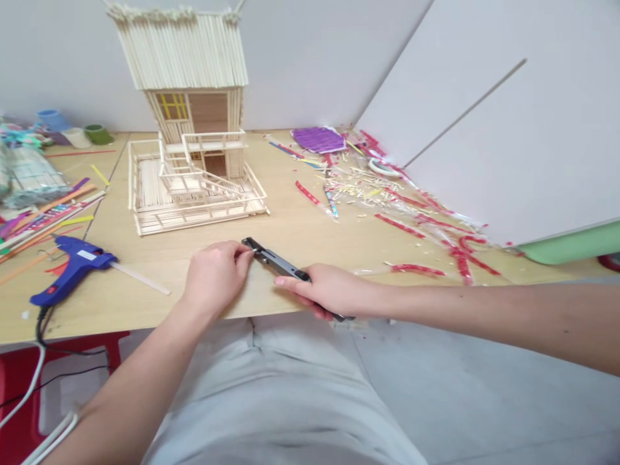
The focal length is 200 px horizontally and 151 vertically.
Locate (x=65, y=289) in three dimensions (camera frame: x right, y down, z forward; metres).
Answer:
(-0.313, 0.100, 0.185)

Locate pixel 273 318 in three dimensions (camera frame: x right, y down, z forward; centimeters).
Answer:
(-7.7, 23.8, 41.9)

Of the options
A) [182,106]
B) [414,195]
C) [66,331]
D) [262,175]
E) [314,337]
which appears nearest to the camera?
[66,331]

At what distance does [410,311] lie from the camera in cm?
20.9

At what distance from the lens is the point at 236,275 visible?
23.2cm

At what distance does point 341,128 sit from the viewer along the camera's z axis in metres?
0.647

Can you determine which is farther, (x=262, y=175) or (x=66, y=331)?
(x=262, y=175)

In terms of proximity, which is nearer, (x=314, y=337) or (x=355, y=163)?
(x=314, y=337)

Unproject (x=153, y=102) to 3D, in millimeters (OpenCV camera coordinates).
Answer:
(-211, -240, 229)

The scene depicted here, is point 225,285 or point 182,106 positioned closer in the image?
point 225,285

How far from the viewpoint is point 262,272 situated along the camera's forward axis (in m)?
0.310

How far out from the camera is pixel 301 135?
599 millimetres

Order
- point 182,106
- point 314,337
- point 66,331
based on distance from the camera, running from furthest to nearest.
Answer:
point 314,337 > point 182,106 > point 66,331

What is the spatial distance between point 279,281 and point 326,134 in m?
0.583

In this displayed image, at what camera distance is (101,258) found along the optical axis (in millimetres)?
219

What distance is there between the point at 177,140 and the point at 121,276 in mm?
297

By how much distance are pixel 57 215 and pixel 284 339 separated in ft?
1.634

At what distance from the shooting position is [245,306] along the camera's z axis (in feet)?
0.895

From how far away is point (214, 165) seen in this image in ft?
1.385

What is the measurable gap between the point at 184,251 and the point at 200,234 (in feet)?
0.162

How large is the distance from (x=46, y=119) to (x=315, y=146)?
0.619m

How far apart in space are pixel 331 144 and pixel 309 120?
0.536 feet

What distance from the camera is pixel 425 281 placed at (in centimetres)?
38.2
